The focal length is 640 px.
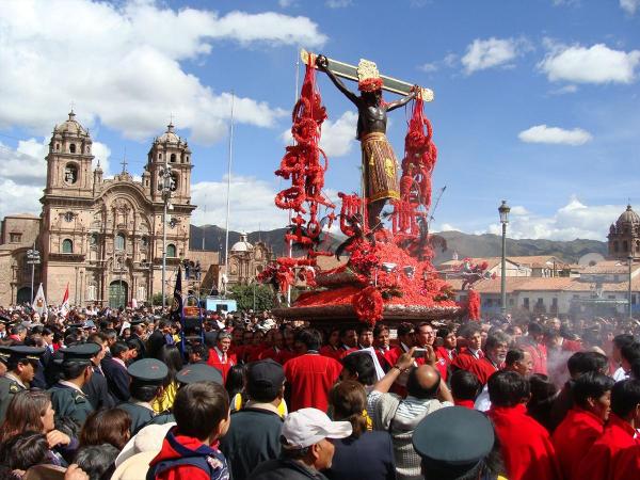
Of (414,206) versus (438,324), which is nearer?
(438,324)

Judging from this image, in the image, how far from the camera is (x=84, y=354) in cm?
589

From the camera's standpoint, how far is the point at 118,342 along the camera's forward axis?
8383 mm

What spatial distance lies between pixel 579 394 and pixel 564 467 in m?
0.51

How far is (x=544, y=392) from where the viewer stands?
505cm

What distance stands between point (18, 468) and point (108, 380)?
410cm

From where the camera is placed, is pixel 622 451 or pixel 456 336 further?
pixel 456 336

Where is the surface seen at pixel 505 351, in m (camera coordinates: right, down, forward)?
(2.15, 1.30, 7.47)

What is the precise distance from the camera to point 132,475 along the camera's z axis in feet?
11.0

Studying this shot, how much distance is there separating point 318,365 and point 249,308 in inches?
2151

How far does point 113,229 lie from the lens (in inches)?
2852

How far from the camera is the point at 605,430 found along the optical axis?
3.98 m

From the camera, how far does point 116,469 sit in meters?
3.41

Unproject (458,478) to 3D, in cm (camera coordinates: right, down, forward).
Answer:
(65, 112, 303)

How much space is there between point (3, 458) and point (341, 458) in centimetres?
200

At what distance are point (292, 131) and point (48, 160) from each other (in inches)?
2503

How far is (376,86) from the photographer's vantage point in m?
13.2

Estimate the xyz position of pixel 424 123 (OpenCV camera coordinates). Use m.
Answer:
(2.44, -2.74, 15.05)

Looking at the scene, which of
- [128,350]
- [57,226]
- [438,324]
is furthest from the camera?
[57,226]

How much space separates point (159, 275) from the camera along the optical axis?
237 ft

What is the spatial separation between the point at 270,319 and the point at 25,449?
77.6 feet

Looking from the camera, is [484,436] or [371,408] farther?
[371,408]

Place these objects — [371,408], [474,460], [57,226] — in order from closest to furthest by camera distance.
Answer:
[474,460], [371,408], [57,226]
